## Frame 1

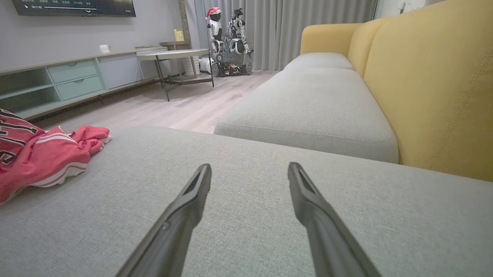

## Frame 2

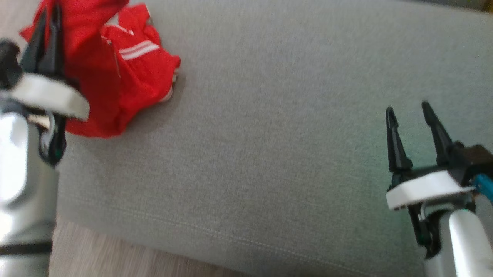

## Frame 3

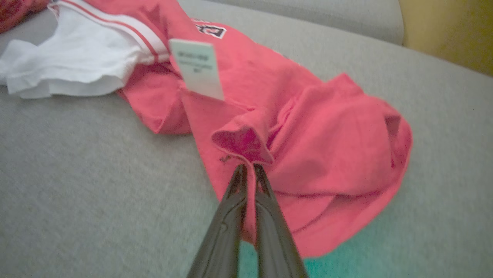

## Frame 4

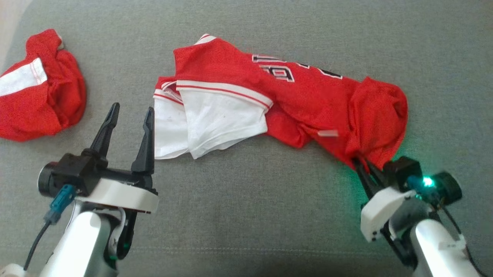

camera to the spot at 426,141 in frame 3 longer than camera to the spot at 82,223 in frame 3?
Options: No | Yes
Yes
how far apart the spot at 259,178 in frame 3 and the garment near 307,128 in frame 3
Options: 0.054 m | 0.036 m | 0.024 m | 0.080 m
0.054 m
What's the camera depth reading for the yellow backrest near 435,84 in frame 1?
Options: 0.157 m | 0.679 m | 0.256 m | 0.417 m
0.417 m
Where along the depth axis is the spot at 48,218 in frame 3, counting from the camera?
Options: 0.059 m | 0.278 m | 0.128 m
0.128 m
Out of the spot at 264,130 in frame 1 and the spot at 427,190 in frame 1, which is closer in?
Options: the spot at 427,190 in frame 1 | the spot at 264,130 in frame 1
the spot at 427,190 in frame 1
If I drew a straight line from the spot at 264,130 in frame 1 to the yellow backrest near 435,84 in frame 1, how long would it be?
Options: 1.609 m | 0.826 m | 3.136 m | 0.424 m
0.424 m
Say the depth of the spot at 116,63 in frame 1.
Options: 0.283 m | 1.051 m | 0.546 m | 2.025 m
2.025 m
